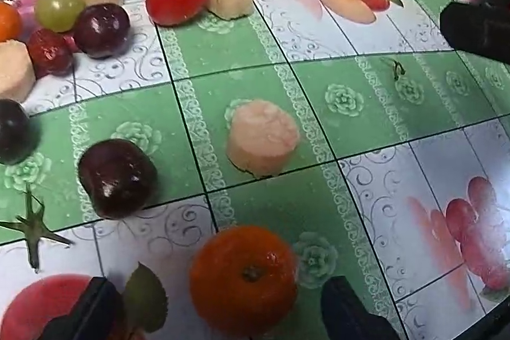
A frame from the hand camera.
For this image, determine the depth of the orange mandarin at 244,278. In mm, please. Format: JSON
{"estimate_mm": 107}

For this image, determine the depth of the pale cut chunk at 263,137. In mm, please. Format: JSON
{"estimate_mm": 136}

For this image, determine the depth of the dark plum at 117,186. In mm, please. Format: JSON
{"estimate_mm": 115}

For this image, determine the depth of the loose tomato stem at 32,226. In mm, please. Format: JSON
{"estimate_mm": 127}

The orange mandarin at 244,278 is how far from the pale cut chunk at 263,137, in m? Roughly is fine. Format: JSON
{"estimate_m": 0.06}

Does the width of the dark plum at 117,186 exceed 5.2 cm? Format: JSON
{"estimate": false}

